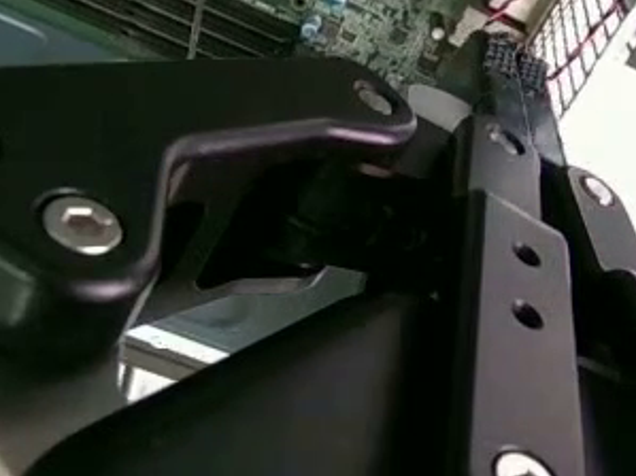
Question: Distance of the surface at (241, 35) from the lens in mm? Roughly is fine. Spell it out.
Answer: Three hundred sixty millimetres.

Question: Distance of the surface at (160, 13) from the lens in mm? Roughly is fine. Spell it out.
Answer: Three hundred sixty-one millimetres.

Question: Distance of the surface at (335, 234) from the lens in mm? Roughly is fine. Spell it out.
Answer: One hundred sixteen millimetres.

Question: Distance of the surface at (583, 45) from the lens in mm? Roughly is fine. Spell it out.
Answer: Two hundred eighteen millimetres.

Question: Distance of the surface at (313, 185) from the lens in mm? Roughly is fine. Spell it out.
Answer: One hundred fourteen millimetres.

